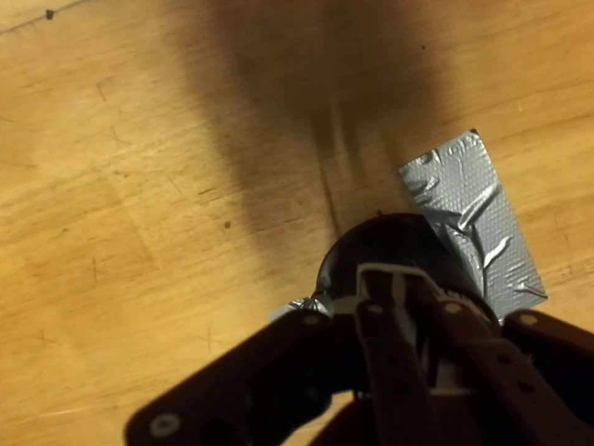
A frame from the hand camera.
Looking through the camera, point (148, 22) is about 24.3cm away.
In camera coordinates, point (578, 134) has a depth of 25.8cm.
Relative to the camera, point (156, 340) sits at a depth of 31.1cm.
